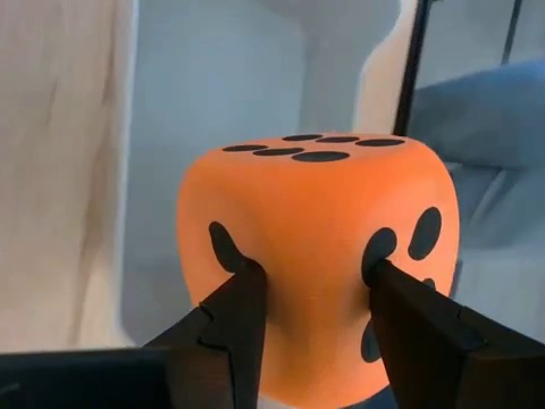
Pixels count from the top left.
### depth from camera for the surface at (x=257, y=357)
Answer in inches. Round it. Answer in JSON.
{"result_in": 3}

### depth from camera for the surface at (x=248, y=74)
Answer in inches. Round it. Answer in JSON.
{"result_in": 9}

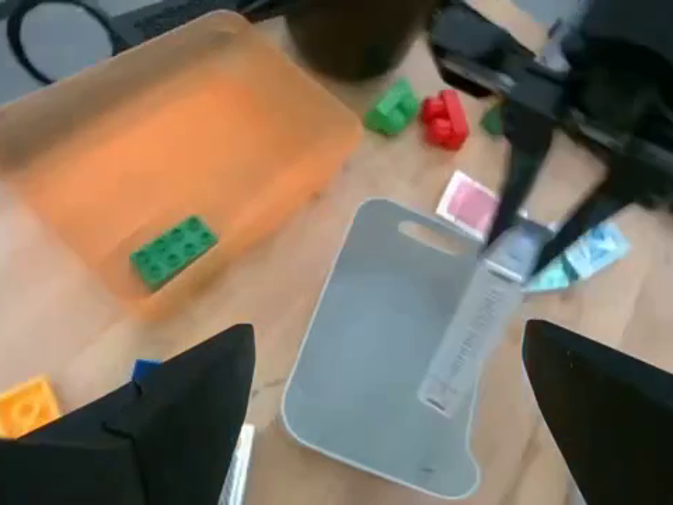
### depth from camera for the surface at (x=515, y=195)
Answer in inches. Round it. Answer in JSON.
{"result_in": 9}

### depth from camera for the surface at (x=555, y=429)
Answer in inches. Round it. Answer in JSON.
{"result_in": 4}

